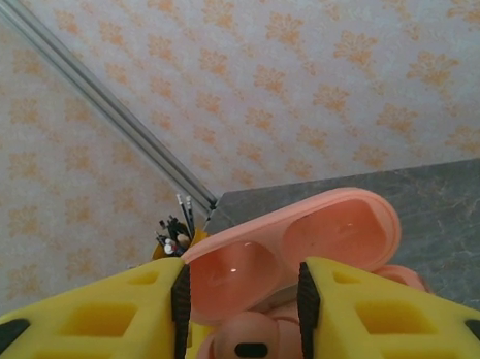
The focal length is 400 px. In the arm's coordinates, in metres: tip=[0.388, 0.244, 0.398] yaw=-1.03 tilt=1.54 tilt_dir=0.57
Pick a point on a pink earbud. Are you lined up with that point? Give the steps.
Pink earbud: at (246, 338)
Spot straight below the gripper: (287, 315)
Gap right in the image ≈ -0.013 m
Gap up in the image ≈ -0.002 m
Image right, in the arm's axes = (cos(yaw), sin(yaw)) = (cos(-1.03), sin(-1.03)) = (0.515, -0.857)
Image up, in the arm's axes = (-sin(yaw), cos(yaw)) = (0.857, 0.515)
Move = gap right × image right + gap up × image up = -0.013 × (0.515, -0.857) + (-0.002) × (0.857, 0.515) = (-0.008, 0.010) m
Goal = tip + move = (0.388, 0.244) + (-0.008, 0.010) = (0.380, 0.254) m
Distance to move = √((-0.008)² + 0.010²) = 0.013 m
Lined up (within 0.02 m)? 0.013 < 0.02, so yes
